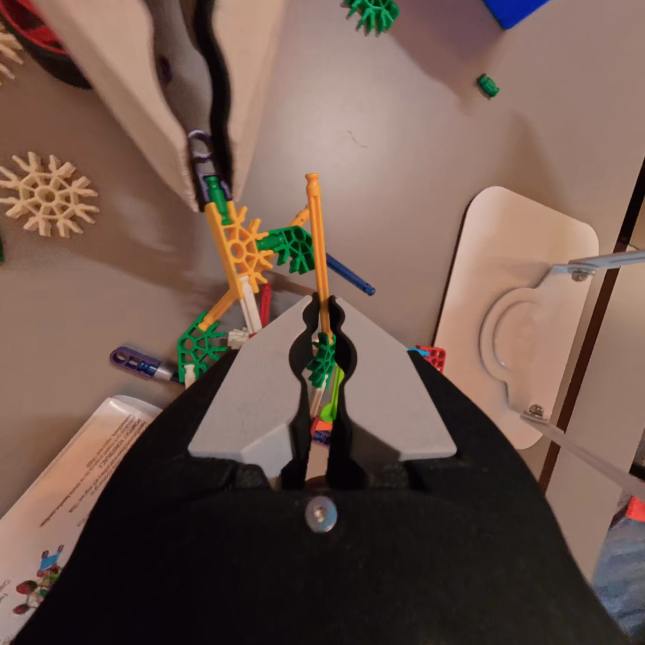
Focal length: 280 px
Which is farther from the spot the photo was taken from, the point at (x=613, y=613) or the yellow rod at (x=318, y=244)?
The point at (x=613, y=613).
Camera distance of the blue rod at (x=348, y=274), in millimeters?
Approximately 162 millimeters.
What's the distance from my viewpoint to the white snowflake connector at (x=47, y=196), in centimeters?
Approximately 14.0 centimeters.
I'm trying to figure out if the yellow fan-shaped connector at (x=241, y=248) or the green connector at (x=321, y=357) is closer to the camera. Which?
The yellow fan-shaped connector.
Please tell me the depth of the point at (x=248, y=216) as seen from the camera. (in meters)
Approximately 0.170 meters.
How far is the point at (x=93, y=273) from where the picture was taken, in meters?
Approximately 0.150 meters.
